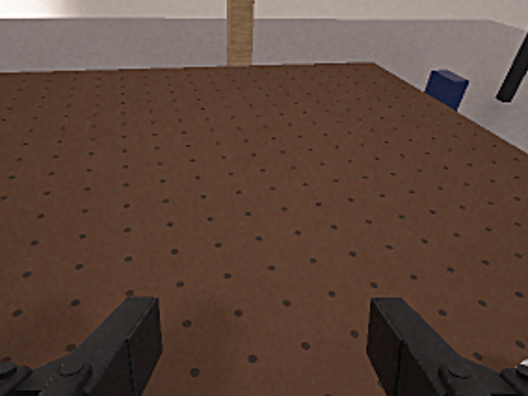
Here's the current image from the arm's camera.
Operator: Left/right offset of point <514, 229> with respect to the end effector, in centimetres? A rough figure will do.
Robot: For point <514, 229>: 21 cm right.
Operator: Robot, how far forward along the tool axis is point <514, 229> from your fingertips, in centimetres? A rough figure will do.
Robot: That'd be 18 cm.
